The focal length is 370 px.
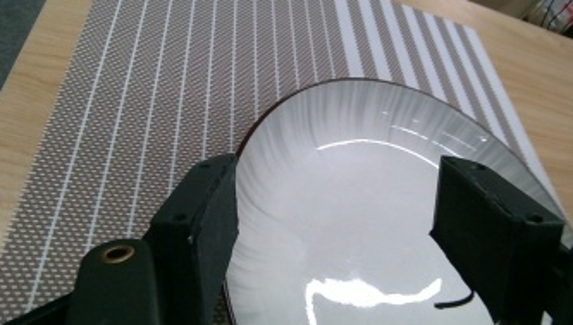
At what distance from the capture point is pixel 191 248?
0.226 ft

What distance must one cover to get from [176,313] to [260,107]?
0.141 metres

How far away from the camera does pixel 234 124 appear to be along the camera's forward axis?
0.622ft

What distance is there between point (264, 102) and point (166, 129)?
0.055m

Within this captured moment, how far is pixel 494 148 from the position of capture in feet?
0.662

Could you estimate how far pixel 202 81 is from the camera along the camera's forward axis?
19.7cm

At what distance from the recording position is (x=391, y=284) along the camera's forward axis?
170 millimetres

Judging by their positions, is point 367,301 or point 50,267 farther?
point 367,301

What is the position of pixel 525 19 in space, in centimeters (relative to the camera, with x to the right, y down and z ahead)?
(118.0, -70.4, 177.0)

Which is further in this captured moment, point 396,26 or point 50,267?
point 396,26

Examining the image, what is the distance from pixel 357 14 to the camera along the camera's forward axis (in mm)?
283

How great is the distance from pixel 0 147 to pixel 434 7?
1.118ft

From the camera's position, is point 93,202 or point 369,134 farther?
point 369,134

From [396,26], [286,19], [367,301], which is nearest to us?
[367,301]

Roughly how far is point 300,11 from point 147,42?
11.2 cm

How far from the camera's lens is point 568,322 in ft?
0.203

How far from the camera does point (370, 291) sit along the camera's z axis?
6.50 inches

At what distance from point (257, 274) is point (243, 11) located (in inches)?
6.79

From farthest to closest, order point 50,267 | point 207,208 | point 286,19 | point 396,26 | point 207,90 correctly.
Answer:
point 396,26 > point 286,19 > point 207,90 > point 50,267 > point 207,208

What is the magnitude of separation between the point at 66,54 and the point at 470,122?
0.685 ft

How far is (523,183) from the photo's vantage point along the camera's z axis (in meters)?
0.198

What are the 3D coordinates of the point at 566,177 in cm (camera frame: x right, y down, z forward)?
(20.8, 1.2, 26.5)

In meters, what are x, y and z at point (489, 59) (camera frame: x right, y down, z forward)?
(0.180, -0.091, 0.320)
